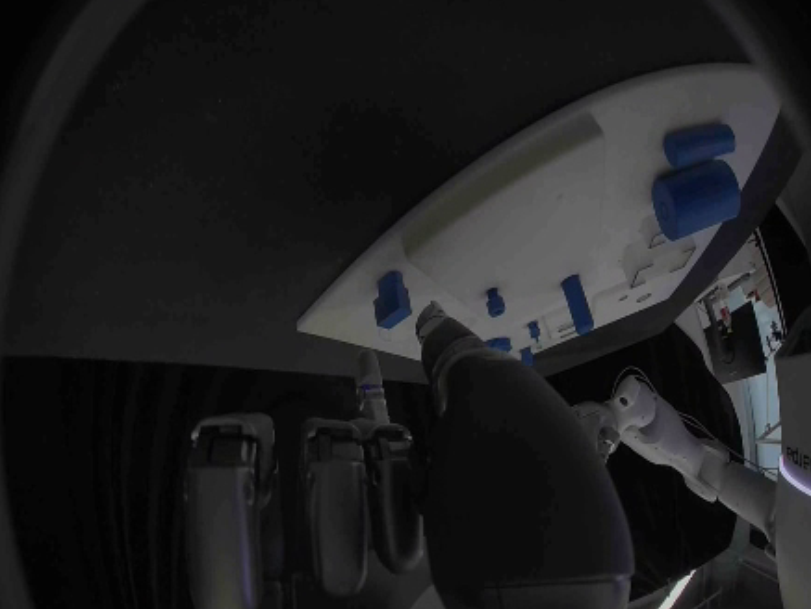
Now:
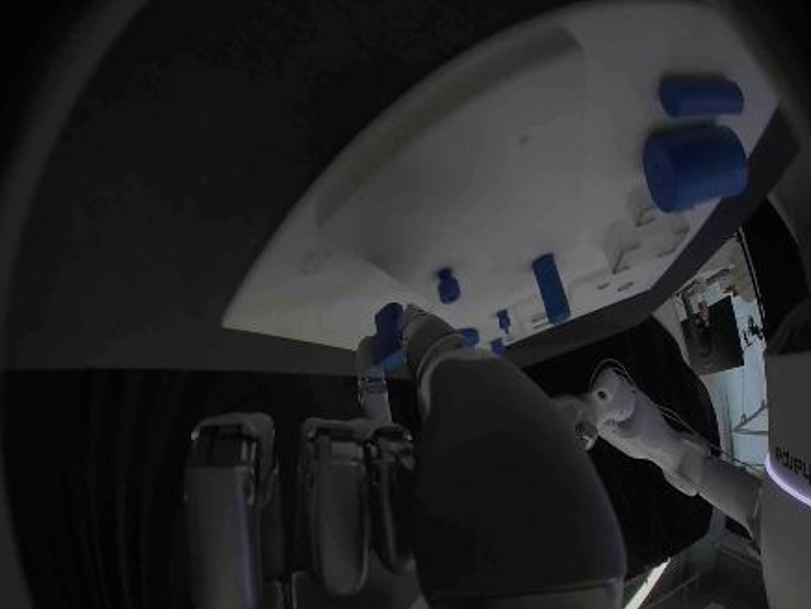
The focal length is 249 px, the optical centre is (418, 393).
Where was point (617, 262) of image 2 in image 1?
[633, 278]
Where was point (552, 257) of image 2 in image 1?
[577, 276]
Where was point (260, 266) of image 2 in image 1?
[344, 281]
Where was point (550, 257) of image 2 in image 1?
[576, 276]
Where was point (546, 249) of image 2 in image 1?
[573, 271]
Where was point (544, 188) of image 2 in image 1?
[572, 227]
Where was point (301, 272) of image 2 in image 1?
[376, 287]
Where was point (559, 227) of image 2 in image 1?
[583, 254]
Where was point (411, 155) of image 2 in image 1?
[481, 210]
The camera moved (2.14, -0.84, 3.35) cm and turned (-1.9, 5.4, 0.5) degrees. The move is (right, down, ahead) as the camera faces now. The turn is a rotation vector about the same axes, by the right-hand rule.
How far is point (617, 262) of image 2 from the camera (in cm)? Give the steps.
In image 1: (633, 278)
Lens distortion: too large to triangulate
Depth by eye ~ 15.3 cm
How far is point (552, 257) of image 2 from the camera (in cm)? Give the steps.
In image 1: (577, 276)
Lens distortion: too large to triangulate
Depth by eye ~ 14.4 cm
